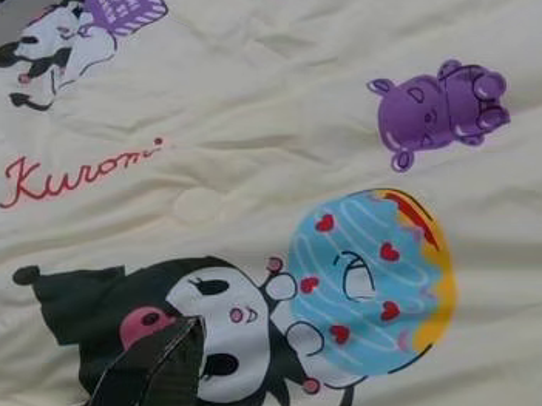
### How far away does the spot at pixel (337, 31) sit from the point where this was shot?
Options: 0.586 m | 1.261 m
0.586 m

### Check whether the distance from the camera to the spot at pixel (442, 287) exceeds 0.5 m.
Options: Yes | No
No

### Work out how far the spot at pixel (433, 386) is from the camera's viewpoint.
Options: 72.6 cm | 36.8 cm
36.8 cm

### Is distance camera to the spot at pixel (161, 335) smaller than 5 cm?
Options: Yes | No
No

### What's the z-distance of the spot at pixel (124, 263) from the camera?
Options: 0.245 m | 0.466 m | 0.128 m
0.466 m

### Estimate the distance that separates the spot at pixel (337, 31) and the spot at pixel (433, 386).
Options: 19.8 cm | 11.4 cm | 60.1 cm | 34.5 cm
34.5 cm

